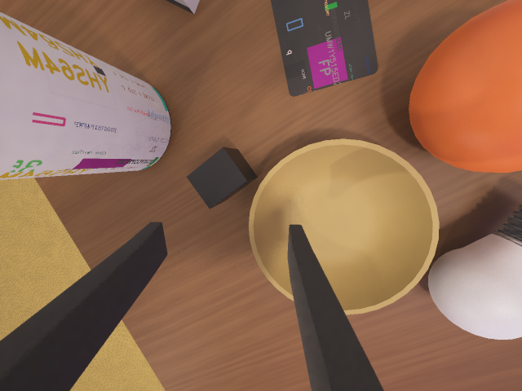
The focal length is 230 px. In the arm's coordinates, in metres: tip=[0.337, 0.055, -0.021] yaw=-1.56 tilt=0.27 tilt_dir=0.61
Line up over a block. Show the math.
Block: at (222, 176)
Where the gripper would land: (242, 223)
Gap right in the picture: about -0.005 m
Gap up in the picture: about 0.037 m
Picture right, in the arm's axes = (cos(yaw), sin(yaw)) = (cos(-1.56), sin(-1.56)) = (0.011, -1.000)
Picture up, in the arm's axes = (-sin(yaw), cos(yaw)) = (1.000, 0.011)
Move = gap right * picture right + gap up * picture up = -0.005 * (0.011, -1.000) + 0.037 * (1.000, 0.011) = (0.037, 0.005) m
New position = tip + move = (0.337, 0.055) + (0.037, 0.005) = (0.374, 0.060) m
Distance to move = sqrt(0.037^2 + 0.005^2) = 0.037 m
Lined up already (within 0.02 m)? 0.037 >= 0.02, so no
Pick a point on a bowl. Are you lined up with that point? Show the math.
Bowl: at (347, 221)
Where the gripper would land: (242, 223)
Gap right in the picture: about 0.072 m
Gap up in the picture: about 0.007 m
Picture right, in the arm's axes = (cos(yaw), sin(yaw)) = (cos(-1.56), sin(-1.56)) = (0.011, -1.000)
Picture up, in the arm's axes = (-sin(yaw), cos(yaw)) = (1.000, 0.011)
Move = gap right * picture right + gap up * picture up = 0.072 * (0.011, -1.000) + 0.007 * (1.000, 0.011) = (0.008, -0.072) m
New position = tip + move = (0.337, 0.055) + (0.008, -0.072) = (0.345, -0.017) m
Distance to move = sqrt(0.008^2 + (-0.072)^2) = 0.072 m
Lined up (within 0.02 m)? 0.072 >= 0.02, so no
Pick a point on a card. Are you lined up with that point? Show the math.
Card: at (324, 42)
Where the gripper would land: (242, 223)
Gap right in the picture: about 0.051 m
Gap up in the picture: about 0.118 m
Picture right, in the arm's axes = (cos(yaw), sin(yaw)) = (cos(-1.56), sin(-1.56)) = (0.011, -1.000)
Picture up, in the arm's axes = (-sin(yaw), cos(yaw)) = (1.000, 0.011)
Move = gap right * picture right + gap up * picture up = 0.051 * (0.011, -1.000) + 0.118 * (1.000, 0.011) = (0.119, -0.050) m
New position = tip + move = (0.337, 0.055) + (0.119, -0.050) = (0.456, 0.005) m
Distance to move = sqrt(0.119^2 + (-0.050)^2) = 0.129 m
Lined up (within 0.02 m)? 0.129 >= 0.02, so no
